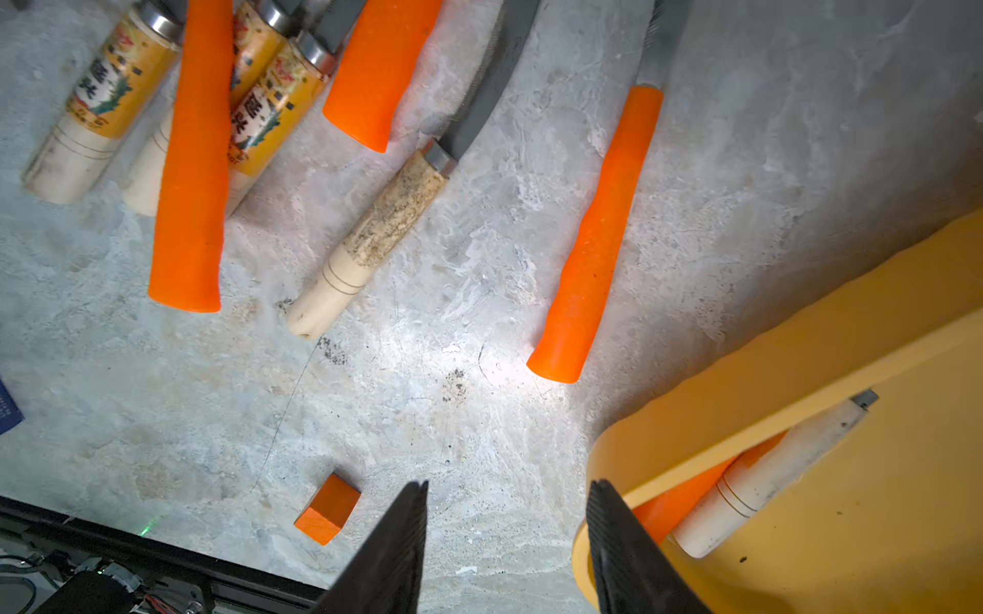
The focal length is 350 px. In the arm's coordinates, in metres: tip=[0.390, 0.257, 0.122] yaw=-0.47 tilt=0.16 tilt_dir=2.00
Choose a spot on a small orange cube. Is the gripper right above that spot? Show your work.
Small orange cube: pixel (325, 514)
Spot straight below the gripper: (527, 317)
Error right in the image ≈ -0.143 m
Error up in the image ≈ -0.147 m
Image right, in the arm's axes = (cos(yaw), sin(yaw)) = (cos(-0.47), sin(-0.47)) = (0.892, -0.453)
Image up, in the arm's axes = (-sin(yaw), cos(yaw)) = (0.453, 0.892)
Move = error right · image right + error up · image up = -0.143 · (0.892, -0.453) + (-0.147) · (0.453, 0.892) = (-0.194, -0.066) m
Goal = tip + move = (0.390, 0.257) + (-0.194, -0.066) = (0.196, 0.191) m
Distance to move = √((-0.194)² + (-0.066)²) = 0.205 m
Lined up (within 0.02 m)? 0.205 ≥ 0.02, so no
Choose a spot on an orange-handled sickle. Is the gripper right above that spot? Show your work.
Orange-handled sickle: pixel (558, 359)
Spot straight below the gripper: (527, 317)
Error right in the image ≈ 0.018 m
Error up in the image ≈ -0.014 m
Image right, in the arm's axes = (cos(yaw), sin(yaw)) = (cos(-0.47), sin(-0.47)) = (0.892, -0.453)
Image up, in the arm's axes = (-sin(yaw), cos(yaw)) = (0.453, 0.892)
Move = error right · image right + error up · image up = 0.018 · (0.892, -0.453) + (-0.014) · (0.453, 0.892) = (0.010, -0.021) m
Goal = tip + move = (0.390, 0.257) + (0.010, -0.021) = (0.400, 0.236) m
Distance to move = √(0.010² + (-0.021)²) = 0.023 m
Lined up (within 0.02 m)? 0.023 ≥ 0.02, so no
